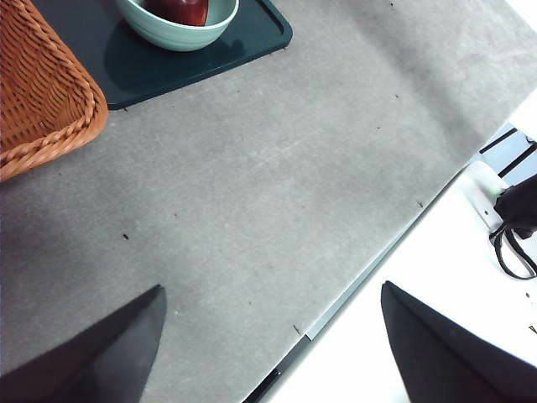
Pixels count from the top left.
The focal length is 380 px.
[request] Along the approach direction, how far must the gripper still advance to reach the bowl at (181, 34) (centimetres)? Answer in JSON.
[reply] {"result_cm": 27}
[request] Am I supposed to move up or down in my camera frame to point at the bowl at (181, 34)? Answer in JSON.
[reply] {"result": "up"}
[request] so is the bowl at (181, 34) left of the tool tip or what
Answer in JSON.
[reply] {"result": true}
